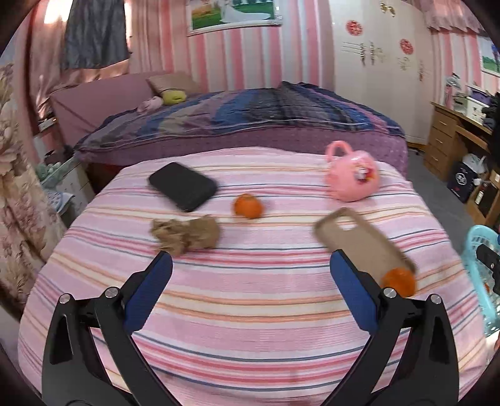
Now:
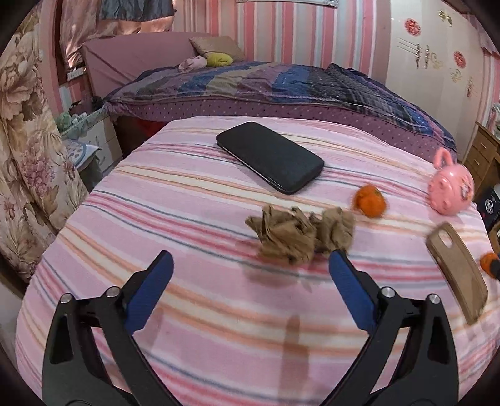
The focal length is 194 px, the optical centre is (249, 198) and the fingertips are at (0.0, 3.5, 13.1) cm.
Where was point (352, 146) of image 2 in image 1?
[252, 163]
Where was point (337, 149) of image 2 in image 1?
[237, 169]
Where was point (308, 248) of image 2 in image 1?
[177, 243]
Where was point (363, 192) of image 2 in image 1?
[238, 200]
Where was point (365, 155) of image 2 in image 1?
[262, 168]
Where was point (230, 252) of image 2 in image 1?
[144, 252]
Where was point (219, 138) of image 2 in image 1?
[150, 179]
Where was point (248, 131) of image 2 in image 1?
[168, 170]
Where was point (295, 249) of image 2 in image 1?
[170, 244]
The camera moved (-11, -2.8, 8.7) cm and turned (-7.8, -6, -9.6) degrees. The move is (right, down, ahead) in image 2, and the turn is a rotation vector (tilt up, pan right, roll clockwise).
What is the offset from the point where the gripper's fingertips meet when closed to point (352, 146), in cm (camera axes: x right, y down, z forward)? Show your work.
In image 1: (252, 163)
Lens distortion: too large to triangulate
Depth by eye ≈ 27.9 cm
Right of the camera ≈ 17.0 cm
Down from the camera ≈ -8.7 cm
From the fingertips = (right, down, depth) - fingertips = (17.0, -8.7, 27.9) - (0.0, 3.5, 13.1) = (17.0, -12.2, 14.8) cm
Between the fingers? no
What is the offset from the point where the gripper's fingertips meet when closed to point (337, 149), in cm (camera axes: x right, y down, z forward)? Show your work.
In image 1: (237, 169)
Lens distortion: too large to triangulate
Depth by eye ≈ 27.4 cm
Right of the camera ≈ 13.8 cm
Down from the camera ≈ -7.7 cm
From the fingertips = (right, down, depth) - fingertips = (13.8, -7.7, 27.4) - (0.0, 3.5, 13.1) = (13.8, -11.2, 14.3) cm
Between the fingers? no
